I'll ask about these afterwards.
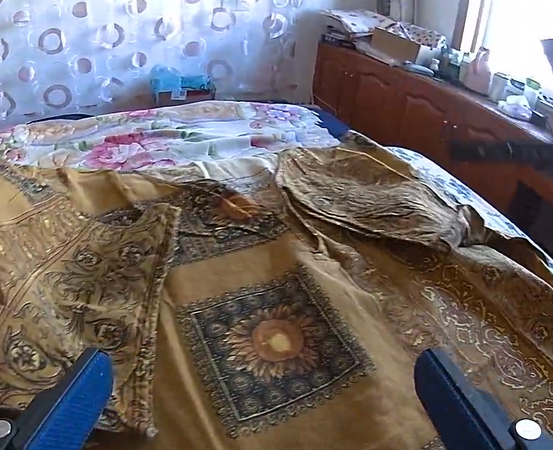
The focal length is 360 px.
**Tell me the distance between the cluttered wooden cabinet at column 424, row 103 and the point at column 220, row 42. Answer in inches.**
44.2 in.

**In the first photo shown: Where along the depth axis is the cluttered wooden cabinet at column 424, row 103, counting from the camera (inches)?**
59.4 in.

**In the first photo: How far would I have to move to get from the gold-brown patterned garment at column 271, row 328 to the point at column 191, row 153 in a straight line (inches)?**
33.2 in.

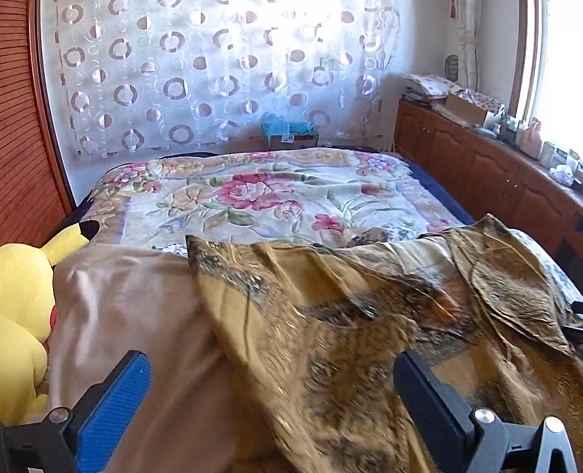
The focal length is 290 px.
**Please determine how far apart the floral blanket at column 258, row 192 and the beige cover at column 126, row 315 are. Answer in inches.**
32.0 in.

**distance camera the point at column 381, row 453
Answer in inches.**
5.5 in.

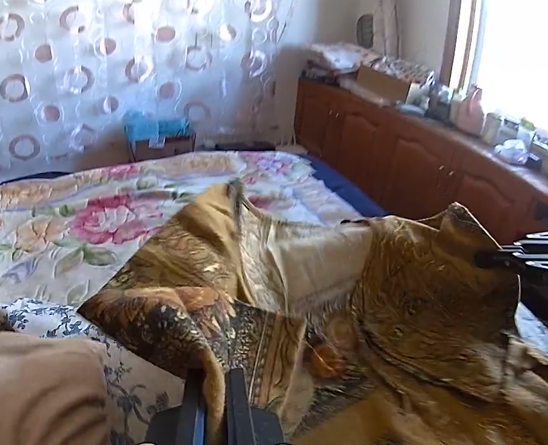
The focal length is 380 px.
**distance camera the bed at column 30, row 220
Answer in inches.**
34.1 in.

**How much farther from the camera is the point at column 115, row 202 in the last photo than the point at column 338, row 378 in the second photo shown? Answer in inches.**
32.3 in.

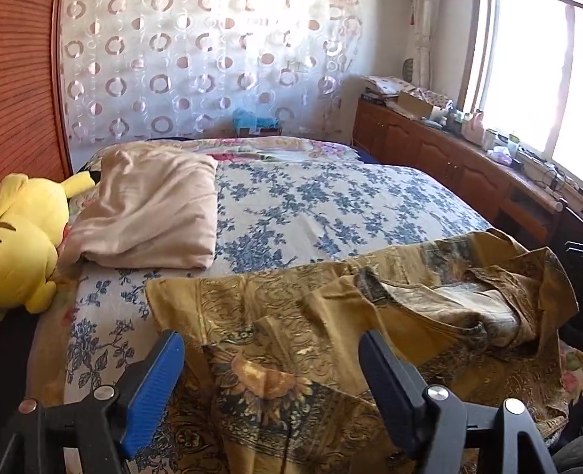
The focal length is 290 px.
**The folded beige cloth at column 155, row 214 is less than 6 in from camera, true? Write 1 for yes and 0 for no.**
0

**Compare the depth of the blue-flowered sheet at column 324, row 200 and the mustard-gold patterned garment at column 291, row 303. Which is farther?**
The blue-flowered sheet.

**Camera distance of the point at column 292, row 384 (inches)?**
5.2 in.

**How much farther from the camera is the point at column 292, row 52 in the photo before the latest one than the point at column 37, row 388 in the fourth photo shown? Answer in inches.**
68.2 in.

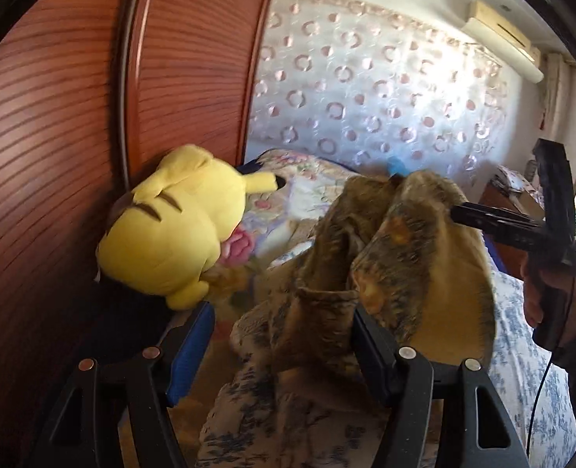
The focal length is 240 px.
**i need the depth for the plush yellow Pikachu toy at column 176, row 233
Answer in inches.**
15.2 in.

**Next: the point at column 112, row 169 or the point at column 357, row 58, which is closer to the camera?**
The point at column 112, row 169.

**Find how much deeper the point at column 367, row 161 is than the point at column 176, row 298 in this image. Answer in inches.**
56.6 in.

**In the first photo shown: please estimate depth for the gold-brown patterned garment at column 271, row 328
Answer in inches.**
9.1 in.

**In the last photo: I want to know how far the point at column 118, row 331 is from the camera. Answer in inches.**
13.8 in.

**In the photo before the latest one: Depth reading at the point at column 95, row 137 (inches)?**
64.6 in.

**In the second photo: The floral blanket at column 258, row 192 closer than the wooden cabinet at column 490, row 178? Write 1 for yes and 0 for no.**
1

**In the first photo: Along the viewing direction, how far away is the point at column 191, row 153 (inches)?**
39.2 in.

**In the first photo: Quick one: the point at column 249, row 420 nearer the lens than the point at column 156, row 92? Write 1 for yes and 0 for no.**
1

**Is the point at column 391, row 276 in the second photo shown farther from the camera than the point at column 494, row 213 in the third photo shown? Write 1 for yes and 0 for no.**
0

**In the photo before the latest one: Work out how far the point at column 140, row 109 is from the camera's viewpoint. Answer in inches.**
66.0 in.

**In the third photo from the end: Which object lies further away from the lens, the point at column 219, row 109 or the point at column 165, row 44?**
The point at column 219, row 109.

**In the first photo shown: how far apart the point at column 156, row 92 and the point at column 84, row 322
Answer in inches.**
70.1 in.

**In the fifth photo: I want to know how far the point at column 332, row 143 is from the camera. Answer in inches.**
71.4 in.

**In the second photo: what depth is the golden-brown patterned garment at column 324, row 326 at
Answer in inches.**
8.7 in.

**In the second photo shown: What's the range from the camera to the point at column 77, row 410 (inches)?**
2.2 in.

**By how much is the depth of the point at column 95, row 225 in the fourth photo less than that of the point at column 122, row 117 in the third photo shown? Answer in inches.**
58.5 in.

